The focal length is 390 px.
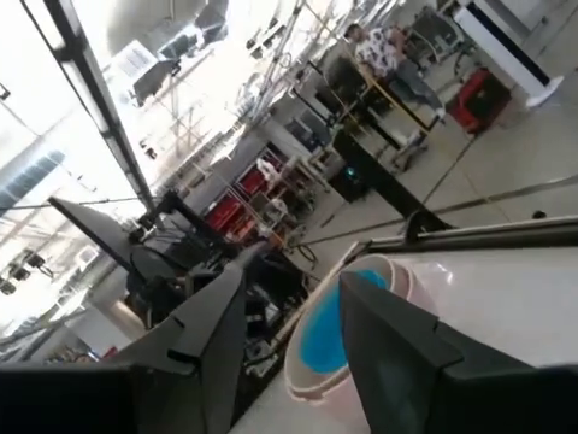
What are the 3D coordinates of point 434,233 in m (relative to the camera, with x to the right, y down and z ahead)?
(0.218, 0.025, 0.612)

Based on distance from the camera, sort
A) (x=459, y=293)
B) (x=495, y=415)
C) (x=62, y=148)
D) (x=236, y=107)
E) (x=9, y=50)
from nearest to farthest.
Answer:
(x=495, y=415), (x=459, y=293), (x=9, y=50), (x=62, y=148), (x=236, y=107)

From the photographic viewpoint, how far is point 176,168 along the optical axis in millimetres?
3807

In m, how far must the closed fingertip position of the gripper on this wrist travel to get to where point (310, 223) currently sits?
3.932

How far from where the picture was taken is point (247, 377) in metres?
0.677

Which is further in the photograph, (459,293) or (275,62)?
(275,62)

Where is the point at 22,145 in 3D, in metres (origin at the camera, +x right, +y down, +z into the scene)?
(-2.187, -0.589, 2.989)

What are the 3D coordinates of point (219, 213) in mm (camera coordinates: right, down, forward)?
(-701, -30, 3858)

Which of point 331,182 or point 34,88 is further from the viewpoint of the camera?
point 331,182

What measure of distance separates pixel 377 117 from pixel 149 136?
221.0 cm

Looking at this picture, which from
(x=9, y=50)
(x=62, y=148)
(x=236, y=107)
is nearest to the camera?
(x=9, y=50)

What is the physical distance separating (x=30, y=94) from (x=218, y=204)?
1841 millimetres

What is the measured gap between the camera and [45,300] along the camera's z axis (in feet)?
11.057

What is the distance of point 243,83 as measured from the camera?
3.839m

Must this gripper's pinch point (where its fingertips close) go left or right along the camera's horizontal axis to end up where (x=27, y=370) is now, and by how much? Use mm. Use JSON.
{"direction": "left", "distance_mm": 24}

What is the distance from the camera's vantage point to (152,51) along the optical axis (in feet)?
10.138

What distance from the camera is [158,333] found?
0.217ft

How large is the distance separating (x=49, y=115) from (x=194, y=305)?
12.055ft

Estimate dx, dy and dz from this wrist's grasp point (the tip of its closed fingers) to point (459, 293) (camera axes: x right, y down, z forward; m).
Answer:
(0.182, 0.064, 0.329)

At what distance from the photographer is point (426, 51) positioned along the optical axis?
142.57 inches

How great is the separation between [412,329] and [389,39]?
3.764m

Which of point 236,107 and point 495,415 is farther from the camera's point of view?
point 236,107

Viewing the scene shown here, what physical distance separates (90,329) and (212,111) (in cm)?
236.2

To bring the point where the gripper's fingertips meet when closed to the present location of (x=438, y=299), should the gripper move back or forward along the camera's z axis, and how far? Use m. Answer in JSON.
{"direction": "forward", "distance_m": 0.355}

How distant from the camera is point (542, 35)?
3.789m

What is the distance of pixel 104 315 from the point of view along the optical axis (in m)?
3.427

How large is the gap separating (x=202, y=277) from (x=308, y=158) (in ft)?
11.357
